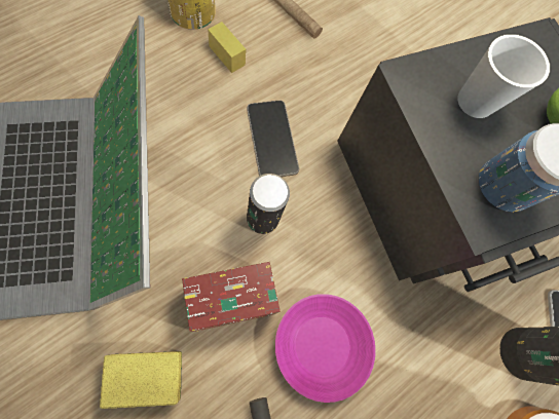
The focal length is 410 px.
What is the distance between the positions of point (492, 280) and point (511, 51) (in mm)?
321

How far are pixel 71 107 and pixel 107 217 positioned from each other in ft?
0.811

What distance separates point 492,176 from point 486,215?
0.047m

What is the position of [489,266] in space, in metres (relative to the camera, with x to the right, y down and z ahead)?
(0.340, 0.092, 0.685)

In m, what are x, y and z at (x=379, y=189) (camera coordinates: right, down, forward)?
(0.150, -0.030, 0.624)

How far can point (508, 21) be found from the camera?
0.846 m

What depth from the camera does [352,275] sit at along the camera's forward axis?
2.149ft

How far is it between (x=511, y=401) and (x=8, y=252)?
30.30 inches

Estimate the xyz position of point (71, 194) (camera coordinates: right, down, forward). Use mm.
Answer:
(-324, -23, 628)

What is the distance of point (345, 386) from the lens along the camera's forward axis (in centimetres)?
59.0

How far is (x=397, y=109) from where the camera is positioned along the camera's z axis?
50.9 centimetres

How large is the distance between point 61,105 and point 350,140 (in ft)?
1.591

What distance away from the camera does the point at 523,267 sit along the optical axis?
2.050ft

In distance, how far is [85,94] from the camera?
0.694 metres

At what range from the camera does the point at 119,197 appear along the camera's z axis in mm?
514

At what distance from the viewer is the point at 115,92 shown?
1.882ft

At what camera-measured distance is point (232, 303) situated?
54.7cm
